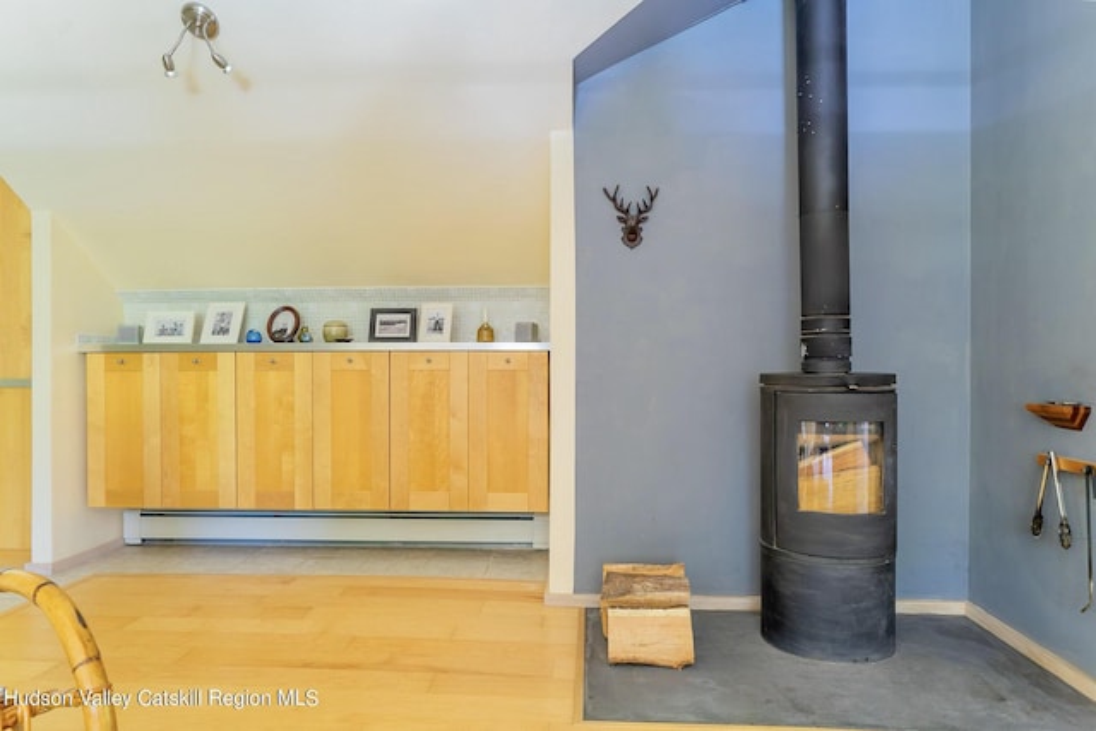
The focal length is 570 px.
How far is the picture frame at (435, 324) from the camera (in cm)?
324.2
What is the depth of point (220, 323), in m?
3.285
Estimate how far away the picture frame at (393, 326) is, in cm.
327.0
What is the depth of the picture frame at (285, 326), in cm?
328.1
